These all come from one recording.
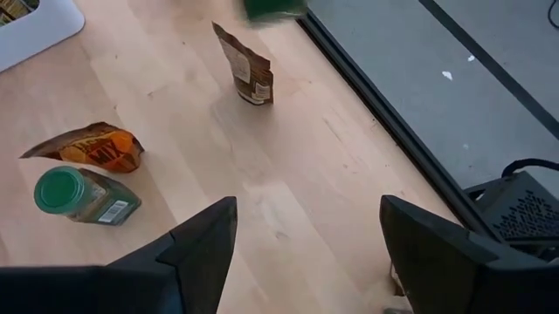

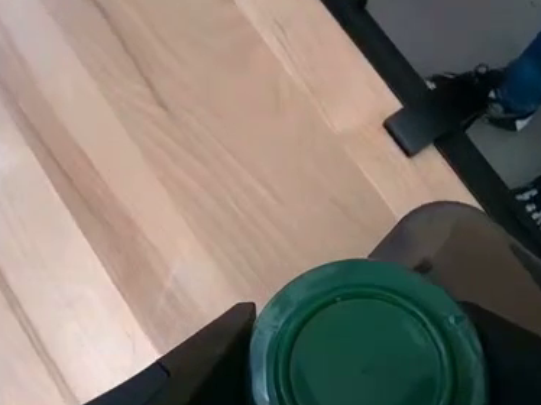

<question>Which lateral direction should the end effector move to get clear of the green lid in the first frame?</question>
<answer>Right.</answer>
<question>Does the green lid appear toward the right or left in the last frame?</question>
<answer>Right.</answer>
